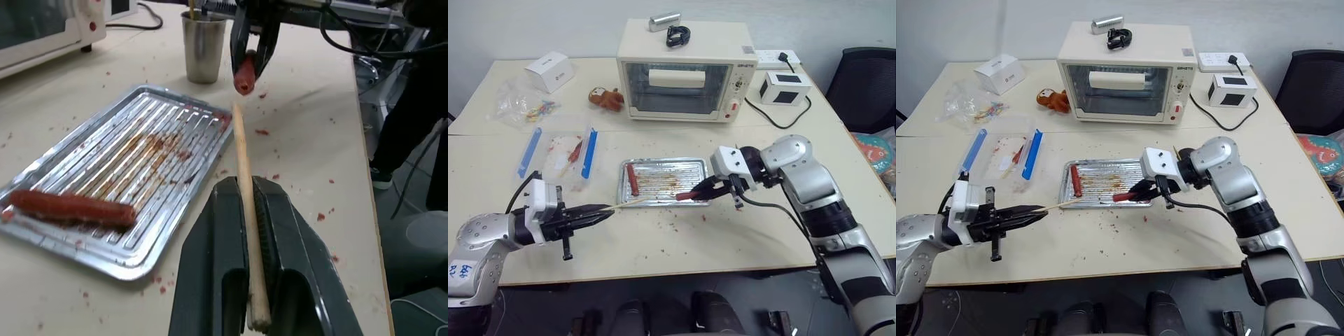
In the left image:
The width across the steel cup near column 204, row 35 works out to 51 millimeters.
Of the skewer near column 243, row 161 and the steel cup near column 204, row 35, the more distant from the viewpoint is the steel cup.
